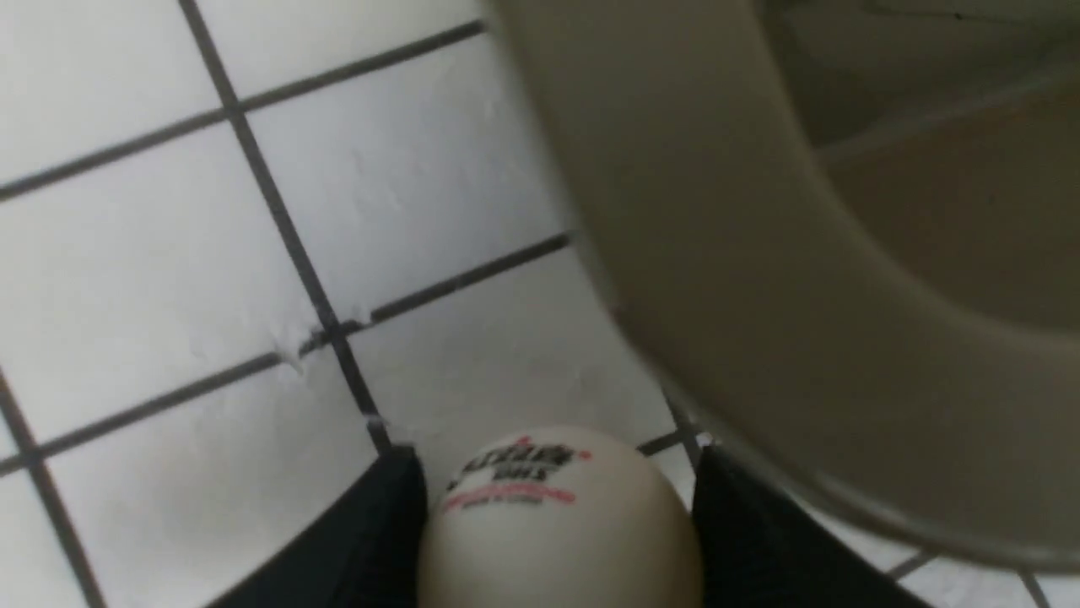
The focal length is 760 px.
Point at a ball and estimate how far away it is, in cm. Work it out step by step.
Location: (560, 529)
Edges: (430, 517), (689, 517)
Size in the image = 689 - 430 = 259 px
True size ≈ 3.5 cm
Distance from the camera = focal length * true size / size in the image = 760 * 3.5 / 259 = 10.3 cm
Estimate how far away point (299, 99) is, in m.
0.126
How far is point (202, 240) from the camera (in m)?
0.122
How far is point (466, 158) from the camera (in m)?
0.130
